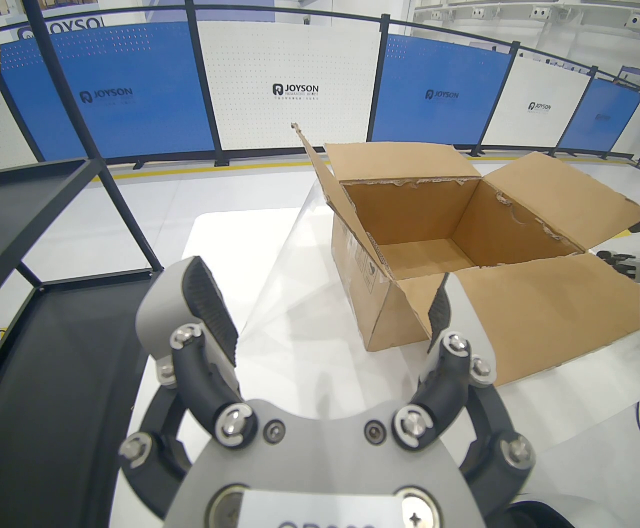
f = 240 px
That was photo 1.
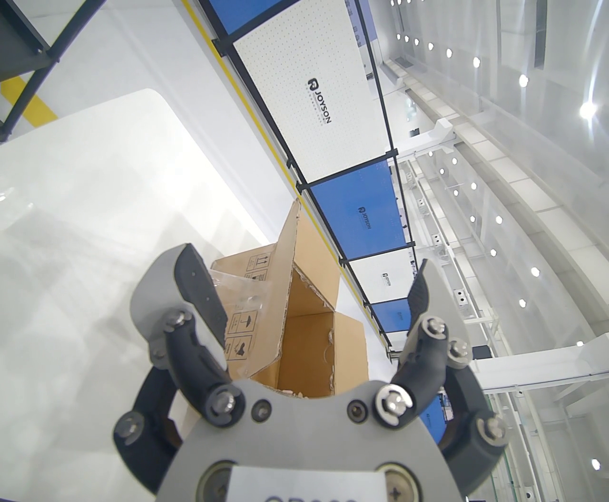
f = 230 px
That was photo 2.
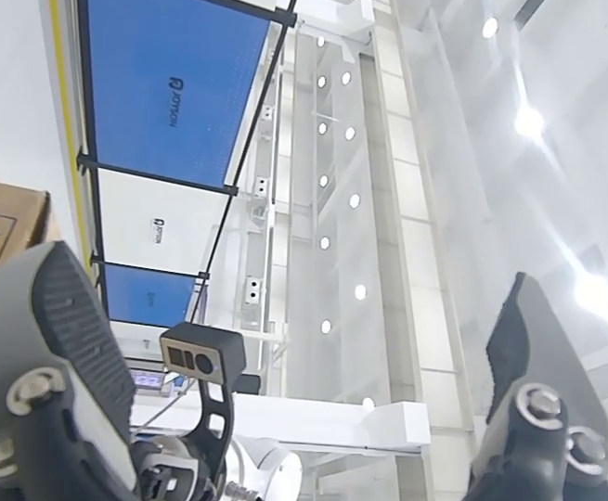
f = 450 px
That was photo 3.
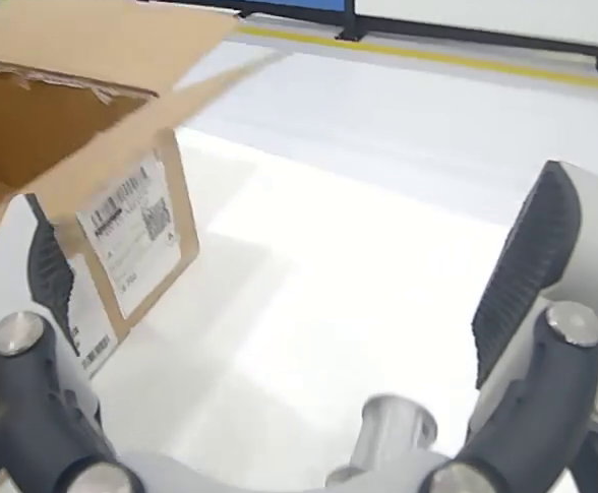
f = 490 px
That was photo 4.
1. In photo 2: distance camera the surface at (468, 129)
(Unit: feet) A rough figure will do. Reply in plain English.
I'd estimate 18 feet.
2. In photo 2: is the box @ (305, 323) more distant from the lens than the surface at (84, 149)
yes
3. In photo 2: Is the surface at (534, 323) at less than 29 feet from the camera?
yes
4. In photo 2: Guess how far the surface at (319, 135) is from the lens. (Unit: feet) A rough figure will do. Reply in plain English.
It's 8 feet away.
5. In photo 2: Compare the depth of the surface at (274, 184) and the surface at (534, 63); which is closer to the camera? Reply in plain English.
The surface at (274, 184), it seems.
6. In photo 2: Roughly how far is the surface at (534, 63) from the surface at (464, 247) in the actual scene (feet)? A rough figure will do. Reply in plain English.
The distance is about 14 feet.
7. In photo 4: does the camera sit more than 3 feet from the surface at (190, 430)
no
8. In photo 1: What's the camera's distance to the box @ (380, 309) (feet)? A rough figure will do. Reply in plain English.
Somewhere near 1 foot.
